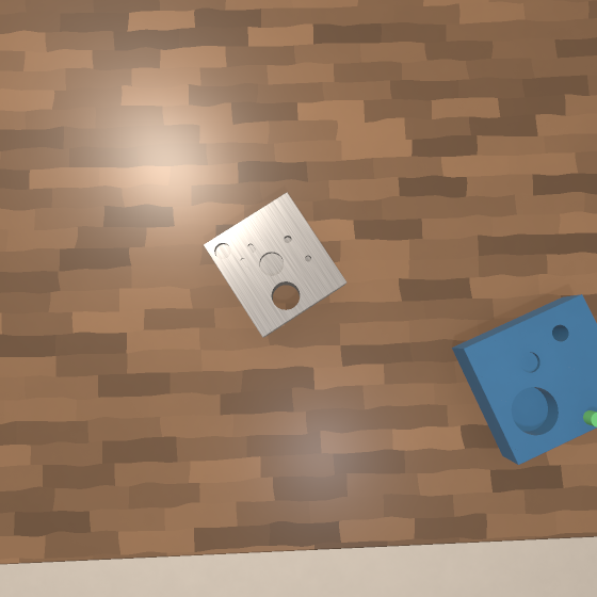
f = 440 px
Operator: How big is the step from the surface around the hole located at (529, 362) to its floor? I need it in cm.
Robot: 0.5 cm
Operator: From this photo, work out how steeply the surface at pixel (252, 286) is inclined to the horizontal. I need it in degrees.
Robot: 0 degrees
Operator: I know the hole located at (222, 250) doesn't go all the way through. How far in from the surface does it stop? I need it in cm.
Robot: 0.9 cm
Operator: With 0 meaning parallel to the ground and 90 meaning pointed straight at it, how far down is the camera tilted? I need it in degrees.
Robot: 85 degrees
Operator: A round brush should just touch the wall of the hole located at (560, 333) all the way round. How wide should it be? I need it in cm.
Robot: 1.9 cm
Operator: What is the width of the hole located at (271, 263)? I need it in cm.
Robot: 2.8 cm
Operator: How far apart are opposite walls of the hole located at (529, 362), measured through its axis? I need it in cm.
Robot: 2.4 cm
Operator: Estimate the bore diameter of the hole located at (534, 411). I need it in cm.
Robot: 5.3 cm
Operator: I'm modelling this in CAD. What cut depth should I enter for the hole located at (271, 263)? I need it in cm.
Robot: 0.9 cm
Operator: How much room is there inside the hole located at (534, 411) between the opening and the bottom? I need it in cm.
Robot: 2.0 cm
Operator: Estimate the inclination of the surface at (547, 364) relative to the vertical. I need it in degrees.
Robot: 90 degrees
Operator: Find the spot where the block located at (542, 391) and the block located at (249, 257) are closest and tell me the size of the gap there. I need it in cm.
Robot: 15.2 cm
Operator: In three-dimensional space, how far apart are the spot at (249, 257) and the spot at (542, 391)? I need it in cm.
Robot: 37.4 cm
